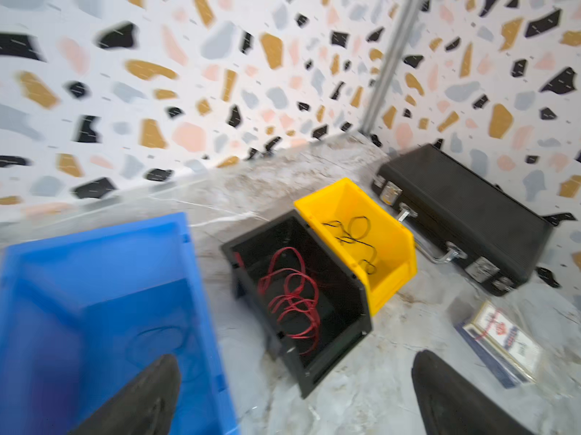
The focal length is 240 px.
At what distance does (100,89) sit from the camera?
0.336 metres

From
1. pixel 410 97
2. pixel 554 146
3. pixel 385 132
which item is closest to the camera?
pixel 554 146

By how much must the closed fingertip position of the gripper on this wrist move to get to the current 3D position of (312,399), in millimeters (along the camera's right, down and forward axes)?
(24, 143, 180)

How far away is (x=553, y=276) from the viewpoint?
480 millimetres

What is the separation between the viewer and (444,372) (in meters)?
0.074

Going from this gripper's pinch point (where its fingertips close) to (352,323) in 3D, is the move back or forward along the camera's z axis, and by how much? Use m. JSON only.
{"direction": "forward", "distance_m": 0.196}

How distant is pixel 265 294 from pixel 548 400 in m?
0.406

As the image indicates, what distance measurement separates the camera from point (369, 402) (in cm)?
28.1

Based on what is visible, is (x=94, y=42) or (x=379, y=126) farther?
(x=379, y=126)

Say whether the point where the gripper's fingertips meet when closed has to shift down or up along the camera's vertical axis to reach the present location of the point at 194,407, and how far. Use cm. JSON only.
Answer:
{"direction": "down", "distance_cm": 13.3}

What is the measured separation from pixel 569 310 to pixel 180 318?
0.643 metres

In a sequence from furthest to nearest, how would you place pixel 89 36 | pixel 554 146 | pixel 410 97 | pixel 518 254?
pixel 410 97 > pixel 554 146 > pixel 518 254 > pixel 89 36

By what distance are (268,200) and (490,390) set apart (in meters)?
0.421

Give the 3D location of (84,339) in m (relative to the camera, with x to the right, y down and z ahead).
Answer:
(-0.227, 0.126, 0.269)

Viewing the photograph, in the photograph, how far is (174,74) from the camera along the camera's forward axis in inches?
14.82

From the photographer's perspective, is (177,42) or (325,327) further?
(177,42)

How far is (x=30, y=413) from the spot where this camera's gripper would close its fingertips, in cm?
22.8

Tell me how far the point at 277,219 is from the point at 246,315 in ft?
0.410

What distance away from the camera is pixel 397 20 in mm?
565

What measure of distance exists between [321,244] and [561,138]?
0.475 metres

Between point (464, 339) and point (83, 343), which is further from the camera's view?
point (464, 339)

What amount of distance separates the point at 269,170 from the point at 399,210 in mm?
276

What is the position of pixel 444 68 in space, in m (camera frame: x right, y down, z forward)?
(0.333, -0.301, 0.530)

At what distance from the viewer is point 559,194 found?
44.1cm

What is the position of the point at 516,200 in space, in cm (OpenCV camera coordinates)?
(46.7, -3.2, 49.4)

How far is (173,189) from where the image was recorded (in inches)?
17.39

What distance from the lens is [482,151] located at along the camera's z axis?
0.518 meters
